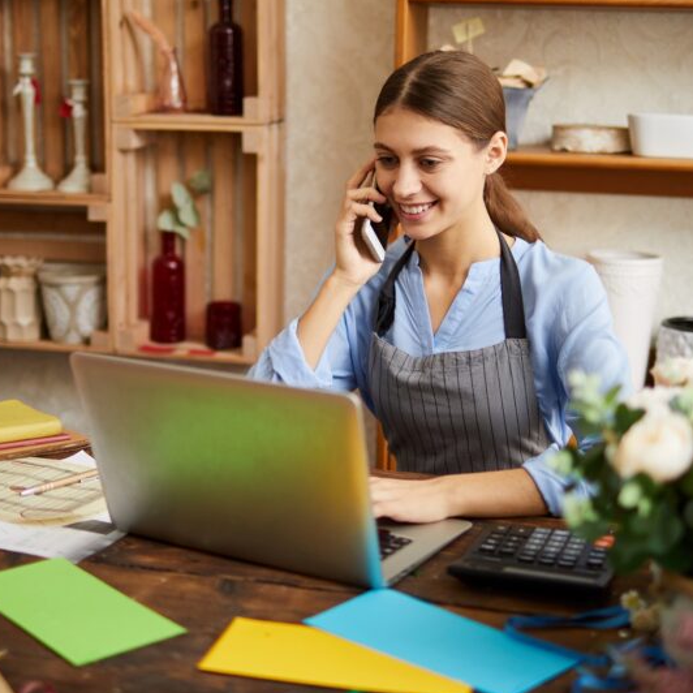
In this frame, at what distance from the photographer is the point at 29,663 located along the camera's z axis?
1.15m

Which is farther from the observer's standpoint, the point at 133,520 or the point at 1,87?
the point at 1,87

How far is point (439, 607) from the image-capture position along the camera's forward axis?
1.29 meters

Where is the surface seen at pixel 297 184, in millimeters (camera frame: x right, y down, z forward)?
(-139, -460, 3446)

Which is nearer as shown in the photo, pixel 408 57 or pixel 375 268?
pixel 375 268

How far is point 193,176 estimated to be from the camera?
3.50m

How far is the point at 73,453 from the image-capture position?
1.90 m

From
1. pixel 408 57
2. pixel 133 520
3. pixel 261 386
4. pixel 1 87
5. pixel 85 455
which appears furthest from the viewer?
pixel 1 87

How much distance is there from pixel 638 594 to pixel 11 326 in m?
2.57

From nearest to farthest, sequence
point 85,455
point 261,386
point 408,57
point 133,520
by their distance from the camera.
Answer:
point 261,386 < point 133,520 < point 85,455 < point 408,57

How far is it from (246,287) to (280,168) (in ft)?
1.20

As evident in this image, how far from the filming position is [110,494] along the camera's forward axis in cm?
150

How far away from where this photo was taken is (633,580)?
1.38 metres

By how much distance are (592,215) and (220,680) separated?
2388 millimetres

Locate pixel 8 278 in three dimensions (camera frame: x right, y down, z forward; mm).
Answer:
(-973, -197, 3478)

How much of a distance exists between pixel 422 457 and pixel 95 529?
74cm

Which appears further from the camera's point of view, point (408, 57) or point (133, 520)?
point (408, 57)

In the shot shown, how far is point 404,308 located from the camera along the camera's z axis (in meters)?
2.16

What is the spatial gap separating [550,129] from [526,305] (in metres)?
1.33

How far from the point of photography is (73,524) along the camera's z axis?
156cm

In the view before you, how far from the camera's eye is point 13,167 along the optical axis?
3638 millimetres

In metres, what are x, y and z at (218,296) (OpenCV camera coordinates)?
(-0.38, -0.15, 3.57)

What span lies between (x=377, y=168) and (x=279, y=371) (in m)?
0.40
